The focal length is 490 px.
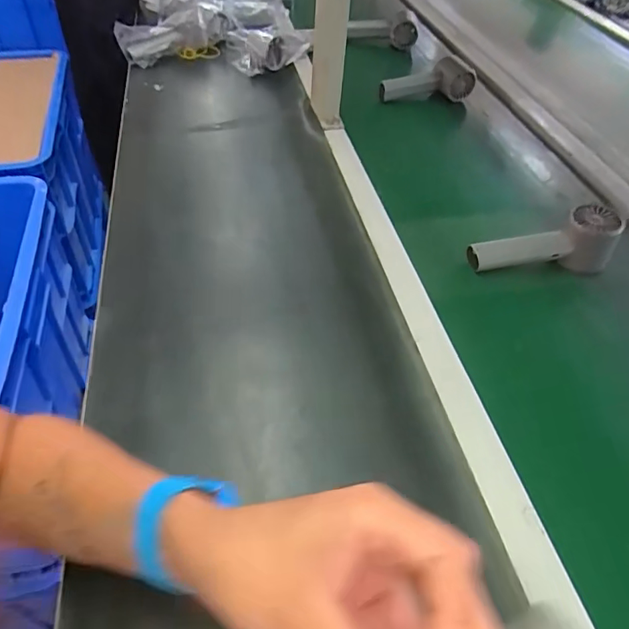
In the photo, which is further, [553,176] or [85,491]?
[553,176]

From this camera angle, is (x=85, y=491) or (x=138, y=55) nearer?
(x=85, y=491)

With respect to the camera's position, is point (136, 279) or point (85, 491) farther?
point (136, 279)

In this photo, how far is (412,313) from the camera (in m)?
0.49

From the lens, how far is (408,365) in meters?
0.46

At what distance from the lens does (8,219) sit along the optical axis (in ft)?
2.48

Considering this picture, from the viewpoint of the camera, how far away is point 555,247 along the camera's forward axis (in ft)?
1.79

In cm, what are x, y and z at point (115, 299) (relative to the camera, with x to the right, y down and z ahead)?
(-22.9, -1.7, 55.9)

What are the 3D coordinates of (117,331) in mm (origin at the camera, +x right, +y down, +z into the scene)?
(-198, 17, 489)

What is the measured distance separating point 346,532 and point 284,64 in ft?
3.03

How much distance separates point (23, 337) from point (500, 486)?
0.54 m

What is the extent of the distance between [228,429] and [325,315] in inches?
6.70

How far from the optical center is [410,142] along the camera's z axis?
0.90 metres

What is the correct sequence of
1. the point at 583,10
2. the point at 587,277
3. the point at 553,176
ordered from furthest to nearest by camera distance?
the point at 583,10 → the point at 553,176 → the point at 587,277

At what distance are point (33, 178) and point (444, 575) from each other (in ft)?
2.57

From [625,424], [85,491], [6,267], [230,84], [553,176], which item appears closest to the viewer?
[85,491]

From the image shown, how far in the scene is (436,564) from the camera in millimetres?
182

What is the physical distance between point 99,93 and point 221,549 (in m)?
1.42

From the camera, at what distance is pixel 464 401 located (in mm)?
429

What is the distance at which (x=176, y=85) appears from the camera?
0.85m

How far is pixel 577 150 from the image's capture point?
74.4cm

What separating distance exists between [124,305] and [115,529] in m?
0.34

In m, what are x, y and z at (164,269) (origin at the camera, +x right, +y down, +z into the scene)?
(-0.187, -0.057, 0.602)
